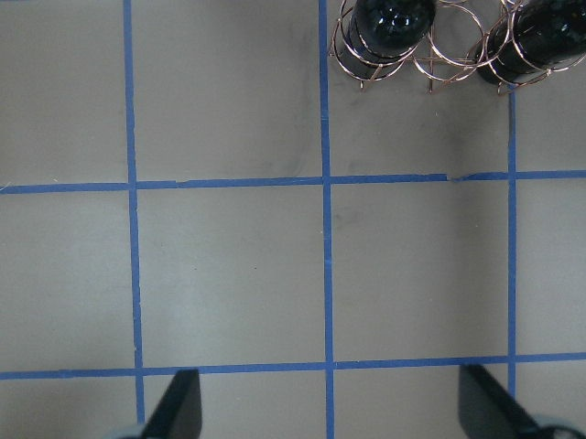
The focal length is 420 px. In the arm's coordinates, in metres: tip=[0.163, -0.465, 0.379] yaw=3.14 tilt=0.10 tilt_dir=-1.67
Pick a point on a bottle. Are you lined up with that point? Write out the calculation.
Bottle: pixel (548, 26)
Spot straight below the gripper: (303, 268)
Offset right in the picture: about 0.222 m
Offset up in the picture: about 0.230 m
Picture right, in the arm's axes = (cos(yaw), sin(yaw)) = (cos(3.14), sin(3.14)) = (-1.000, 0.002)
Picture up, in the arm's axes = (-sin(yaw), cos(yaw)) = (-0.002, -1.000)
Move = offset right * picture right + offset up * picture up = 0.222 * (-1.000, 0.002) + 0.230 * (-0.002, -1.000) = (-0.222, -0.230) m
Target = tip + move = (0.163, -0.465) + (-0.222, -0.230) = (-0.059, -0.695) m
Length of the move = sqrt((-0.222)^2 + (-0.230)^2) = 0.320 m
Lined up (within 0.02 m)? 0.320 >= 0.02, so no
